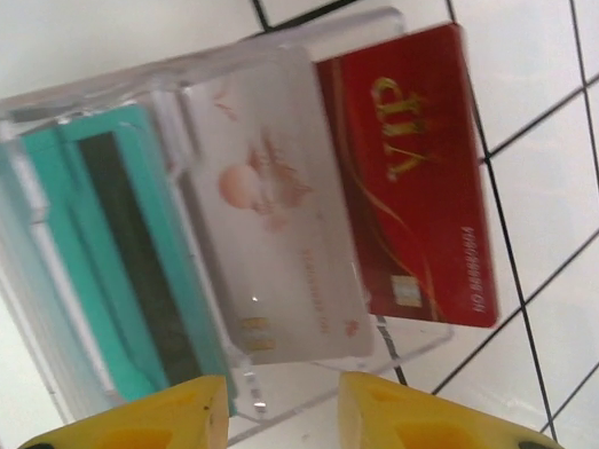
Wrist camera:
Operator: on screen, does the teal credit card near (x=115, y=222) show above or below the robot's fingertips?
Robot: The teal credit card near (x=115, y=222) appears above the robot's fingertips in the picture.
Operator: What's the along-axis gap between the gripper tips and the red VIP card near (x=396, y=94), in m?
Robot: 0.058 m ahead.
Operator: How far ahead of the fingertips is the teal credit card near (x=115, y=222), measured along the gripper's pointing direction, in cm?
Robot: The teal credit card near (x=115, y=222): 3.7 cm.
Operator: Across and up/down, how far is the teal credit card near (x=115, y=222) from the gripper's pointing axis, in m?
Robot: Move the gripper 0.043 m to the left and 0.022 m up.
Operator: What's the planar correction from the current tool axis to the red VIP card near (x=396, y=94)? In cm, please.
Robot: To line the gripper up with the red VIP card near (x=396, y=94) in its own frame, it should move 3.1 cm to the right and 5.1 cm up.
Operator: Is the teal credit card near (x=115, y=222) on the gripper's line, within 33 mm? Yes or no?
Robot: no
